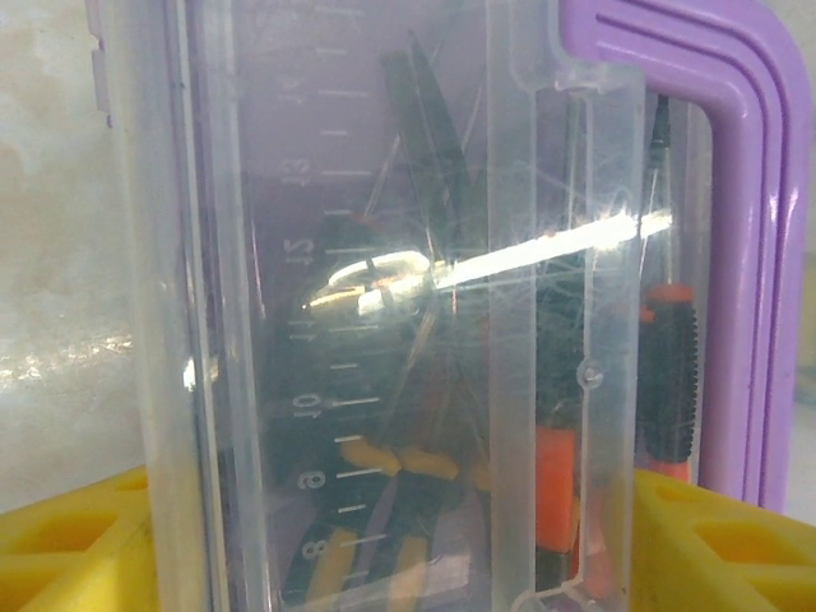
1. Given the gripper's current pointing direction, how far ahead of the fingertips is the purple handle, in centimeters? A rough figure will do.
3
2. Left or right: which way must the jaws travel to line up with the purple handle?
right
